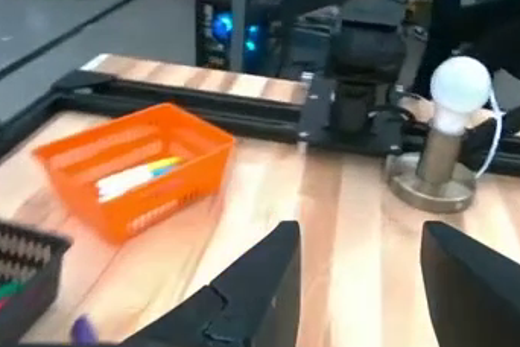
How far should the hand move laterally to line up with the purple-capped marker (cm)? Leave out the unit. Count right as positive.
-17.5
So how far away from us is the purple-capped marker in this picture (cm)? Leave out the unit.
33.8
